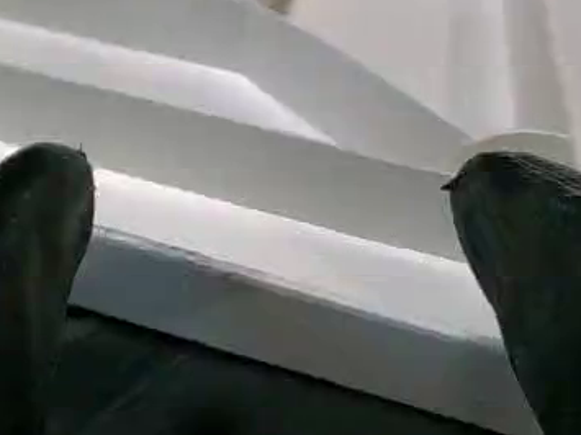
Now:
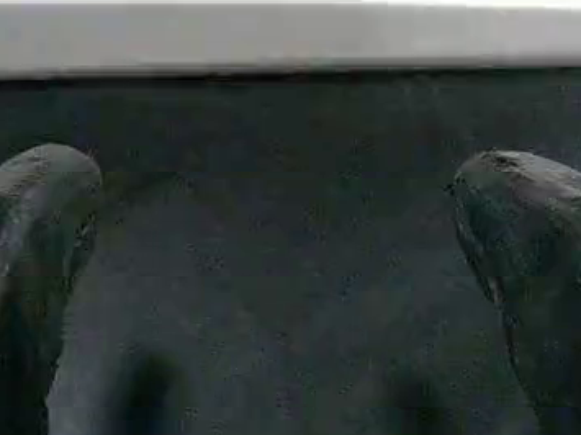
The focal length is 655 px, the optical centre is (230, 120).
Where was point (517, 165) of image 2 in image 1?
on the gripper
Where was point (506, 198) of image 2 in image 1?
on the gripper
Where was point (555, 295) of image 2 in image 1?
on the gripper
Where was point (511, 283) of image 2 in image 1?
on the gripper
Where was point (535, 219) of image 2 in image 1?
on the gripper
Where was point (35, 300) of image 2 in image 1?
on the gripper
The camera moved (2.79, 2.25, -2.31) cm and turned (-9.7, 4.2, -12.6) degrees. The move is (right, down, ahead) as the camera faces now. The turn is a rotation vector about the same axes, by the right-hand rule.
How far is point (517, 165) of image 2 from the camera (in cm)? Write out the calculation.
Match in image 1: it moves with the camera, so can't triangulate
Depth ≈ 8.8 cm
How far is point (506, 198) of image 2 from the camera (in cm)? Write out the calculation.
Match in image 1: it moves with the camera, so can't triangulate
Depth ≈ 8.4 cm
